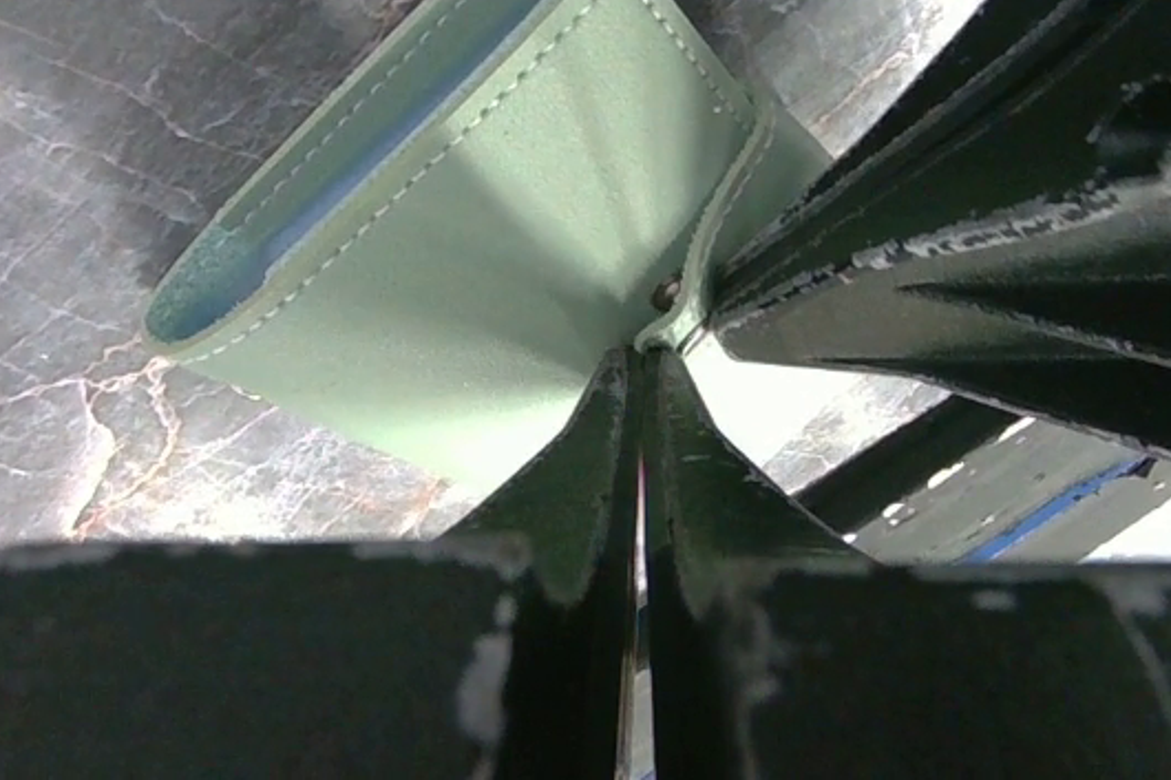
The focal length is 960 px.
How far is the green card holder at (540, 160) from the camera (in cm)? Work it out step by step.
Physical size ≈ 7.9 cm
Opposite edges: (312, 419), (692, 30)
Apparent size = sqrt((692 - 312)^2 + (419 - 30)^2) = 544 px
Depth = focal length * physical size / apparent size = 960 * 7.9 / 544 = 13.9 cm
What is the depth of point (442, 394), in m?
0.15
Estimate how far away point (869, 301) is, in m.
0.12
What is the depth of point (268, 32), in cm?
11.3
